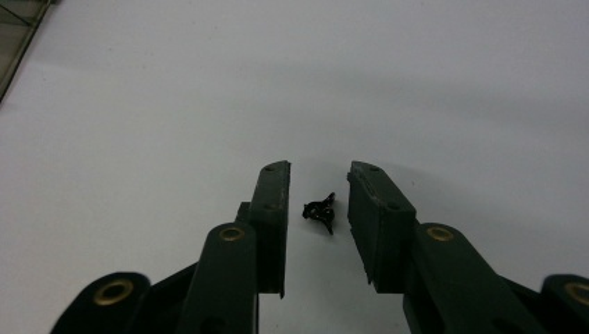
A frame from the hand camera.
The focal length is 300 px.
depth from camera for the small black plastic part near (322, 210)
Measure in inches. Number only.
4.7
